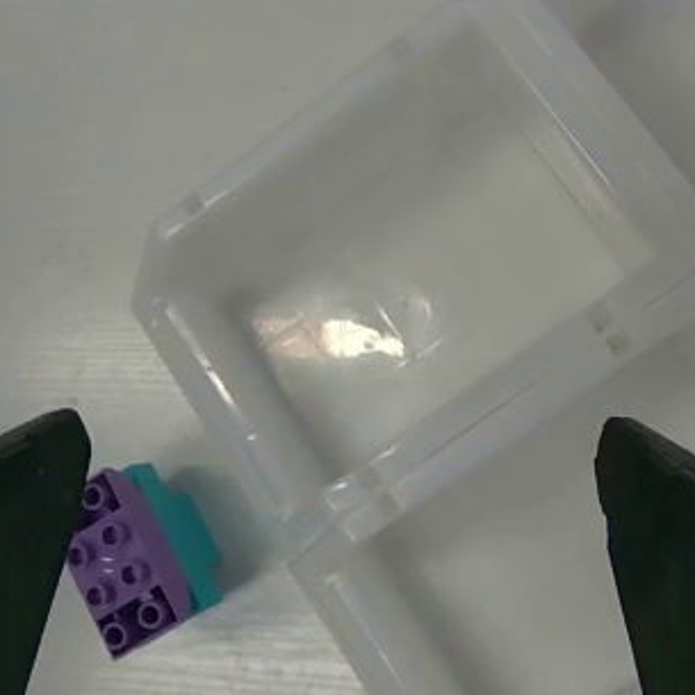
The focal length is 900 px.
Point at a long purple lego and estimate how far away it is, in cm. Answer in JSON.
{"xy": [131, 579], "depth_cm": 32.5}
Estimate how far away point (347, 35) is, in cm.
38.2
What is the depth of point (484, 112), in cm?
35.4
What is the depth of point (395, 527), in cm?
35.5
